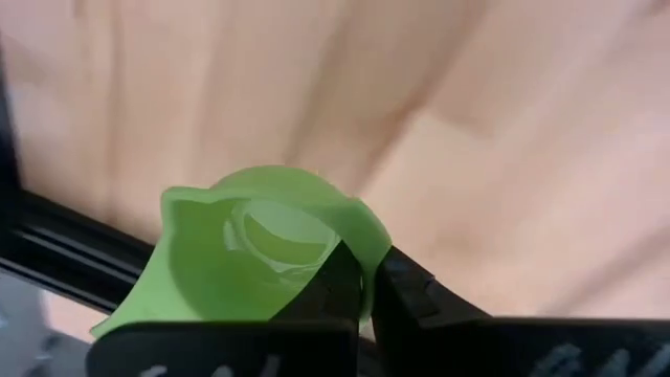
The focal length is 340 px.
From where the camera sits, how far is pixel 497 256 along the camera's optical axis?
0.178 metres

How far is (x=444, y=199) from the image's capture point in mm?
165

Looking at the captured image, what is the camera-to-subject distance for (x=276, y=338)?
0.035 metres

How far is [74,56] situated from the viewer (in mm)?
159

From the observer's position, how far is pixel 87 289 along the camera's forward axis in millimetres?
235

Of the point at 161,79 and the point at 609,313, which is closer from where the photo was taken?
the point at 161,79

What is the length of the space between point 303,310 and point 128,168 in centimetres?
17.6

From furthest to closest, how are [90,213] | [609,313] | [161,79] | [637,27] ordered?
[90,213]
[609,313]
[161,79]
[637,27]

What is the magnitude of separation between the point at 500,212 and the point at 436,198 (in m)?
0.032

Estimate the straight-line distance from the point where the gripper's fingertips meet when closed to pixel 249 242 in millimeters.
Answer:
44

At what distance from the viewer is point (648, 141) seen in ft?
0.435

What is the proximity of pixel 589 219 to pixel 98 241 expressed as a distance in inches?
11.07

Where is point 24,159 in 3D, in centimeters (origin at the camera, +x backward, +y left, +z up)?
(-20.5, 18.8, 1.9)

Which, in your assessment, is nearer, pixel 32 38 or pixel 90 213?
pixel 32 38

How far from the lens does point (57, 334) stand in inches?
12.98

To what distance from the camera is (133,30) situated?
5.77 inches

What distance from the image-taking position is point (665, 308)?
17.7cm

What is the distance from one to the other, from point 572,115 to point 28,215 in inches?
11.98

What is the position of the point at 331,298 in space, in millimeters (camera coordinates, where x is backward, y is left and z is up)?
(-65, 0, -21)

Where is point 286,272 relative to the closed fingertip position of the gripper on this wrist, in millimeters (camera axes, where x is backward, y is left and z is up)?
(-16, 27, -12)

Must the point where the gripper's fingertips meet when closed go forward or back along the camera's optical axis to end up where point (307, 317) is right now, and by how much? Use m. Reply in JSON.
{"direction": "back", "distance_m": 0.051}

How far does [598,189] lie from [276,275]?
14.3 centimetres

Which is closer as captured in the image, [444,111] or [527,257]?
[444,111]

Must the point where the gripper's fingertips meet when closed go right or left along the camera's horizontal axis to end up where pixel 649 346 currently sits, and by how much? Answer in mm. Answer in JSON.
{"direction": "right", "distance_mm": 23}

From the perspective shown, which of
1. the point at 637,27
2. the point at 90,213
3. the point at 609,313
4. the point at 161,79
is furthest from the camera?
the point at 90,213

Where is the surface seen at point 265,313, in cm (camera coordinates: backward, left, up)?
(-11.8, 2.3, -4.3)

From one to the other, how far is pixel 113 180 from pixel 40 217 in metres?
0.064
